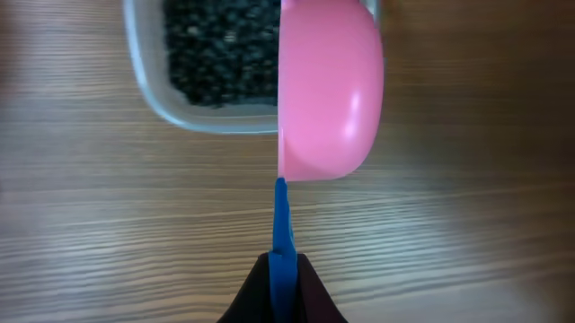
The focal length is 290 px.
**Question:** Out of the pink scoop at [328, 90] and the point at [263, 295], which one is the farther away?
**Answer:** the pink scoop at [328, 90]

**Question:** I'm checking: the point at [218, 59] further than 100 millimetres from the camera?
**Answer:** yes

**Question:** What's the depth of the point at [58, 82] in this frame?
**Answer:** 243 millimetres

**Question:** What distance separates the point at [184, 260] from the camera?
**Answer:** 312 millimetres

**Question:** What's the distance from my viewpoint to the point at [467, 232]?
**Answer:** 360 millimetres

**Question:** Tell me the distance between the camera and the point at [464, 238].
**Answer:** 361 millimetres

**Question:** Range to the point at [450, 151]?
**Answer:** 320 millimetres

